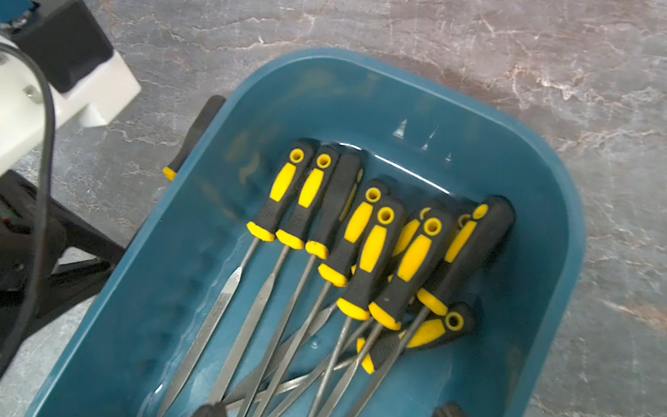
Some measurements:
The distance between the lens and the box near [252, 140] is 19.7cm.
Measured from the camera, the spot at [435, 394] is 18.3cm away.
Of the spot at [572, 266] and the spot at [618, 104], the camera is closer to the spot at [572, 266].
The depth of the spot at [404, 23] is 25.5cm.
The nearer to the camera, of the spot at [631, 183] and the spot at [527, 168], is the spot at [527, 168].
